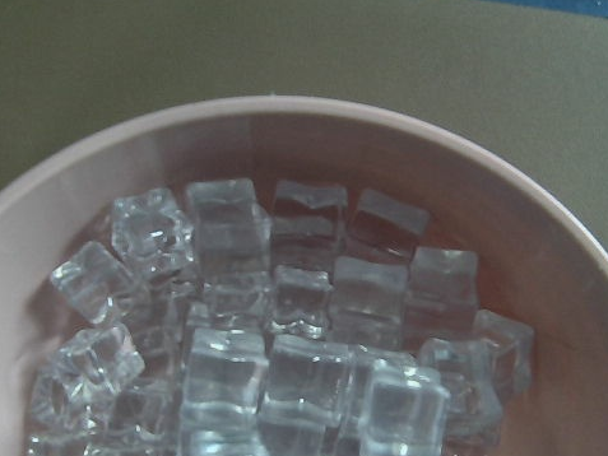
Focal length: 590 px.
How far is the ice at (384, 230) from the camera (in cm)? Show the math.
Physical size ≈ 2.2 cm
Edge pixels: (352, 218), (417, 244)
Apparent size = sqrt((417 - 352)^2 + (244 - 218)^2) = 70 px
Depth = focal length * physical size / apparent size = 590 * 2.2 / 70 = 18.5 cm
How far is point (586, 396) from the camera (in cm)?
17.3
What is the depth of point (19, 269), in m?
0.161
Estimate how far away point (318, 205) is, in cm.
18.4
